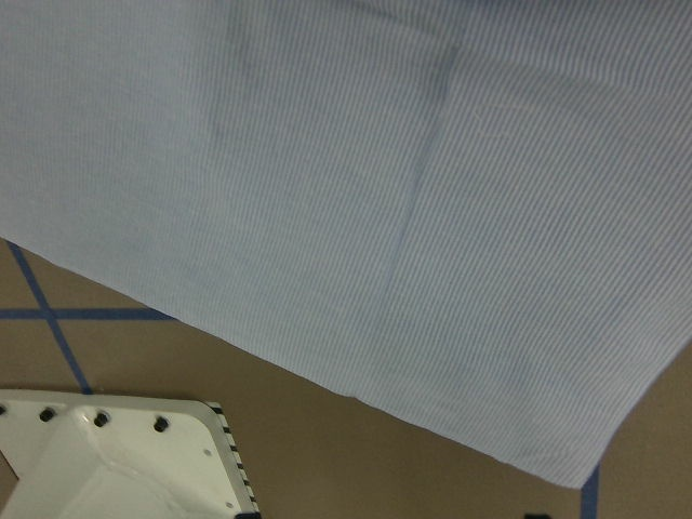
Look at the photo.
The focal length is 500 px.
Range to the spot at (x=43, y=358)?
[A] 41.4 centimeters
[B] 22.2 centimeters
[A]
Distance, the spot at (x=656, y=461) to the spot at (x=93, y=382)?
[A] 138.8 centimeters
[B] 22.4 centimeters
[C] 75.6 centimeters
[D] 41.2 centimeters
[D]
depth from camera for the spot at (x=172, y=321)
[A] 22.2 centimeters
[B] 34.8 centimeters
[B]
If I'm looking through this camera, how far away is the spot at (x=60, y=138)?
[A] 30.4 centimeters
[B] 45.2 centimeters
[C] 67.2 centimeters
[A]
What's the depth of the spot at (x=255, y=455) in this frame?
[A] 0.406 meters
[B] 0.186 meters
[A]
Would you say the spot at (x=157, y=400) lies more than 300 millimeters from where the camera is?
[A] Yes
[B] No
[A]
